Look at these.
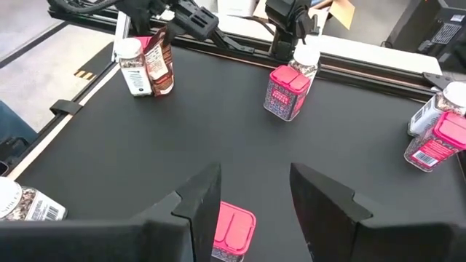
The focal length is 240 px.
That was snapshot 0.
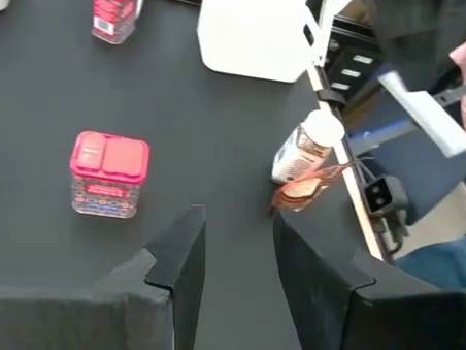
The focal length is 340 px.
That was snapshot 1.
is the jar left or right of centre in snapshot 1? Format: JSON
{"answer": "left"}
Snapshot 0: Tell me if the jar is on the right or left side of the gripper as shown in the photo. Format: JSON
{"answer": "right"}
